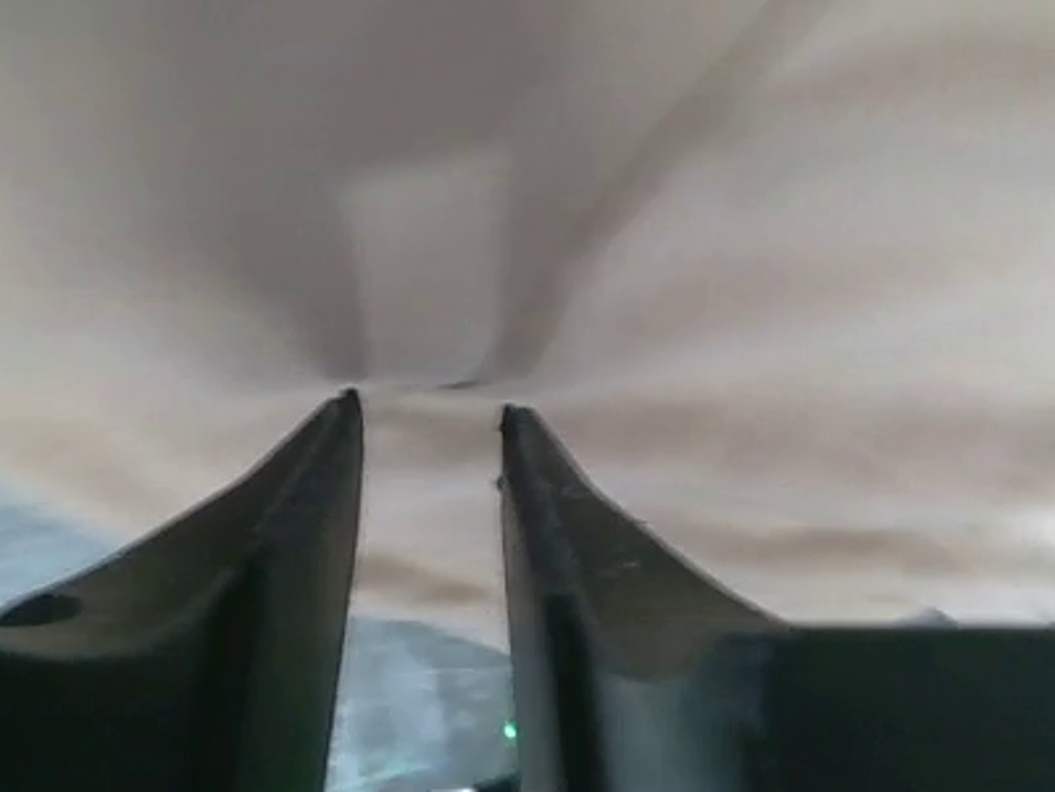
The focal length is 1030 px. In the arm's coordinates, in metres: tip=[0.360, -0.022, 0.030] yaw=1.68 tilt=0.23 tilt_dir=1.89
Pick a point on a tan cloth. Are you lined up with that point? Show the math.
Tan cloth: at (769, 69)
Going straight down, the gripper lands at: (403, 311)
Error right in the image ≈ 0.053 m
Error up in the image ≈ 0.040 m
Image right, in the arm's axes = (cos(yaw), sin(yaw)) = (cos(1.68), sin(1.68)) = (-0.109, 0.994)
Image up, in the arm's axes = (-sin(yaw), cos(yaw)) = (-0.994, -0.109)
Move = error right × image right + error up × image up = 0.053 × (-0.109, 0.994) + 0.040 × (-0.994, -0.109) = (-0.046, 0.048) m
Goal = tip + move = (0.360, -0.022) + (-0.046, 0.048) = (0.314, 0.026) m
Distance to move = √((-0.046)² + 0.048²) = 0.066 m
Lined up (within 0.02 m)? 0.066 ≥ 0.02, so no
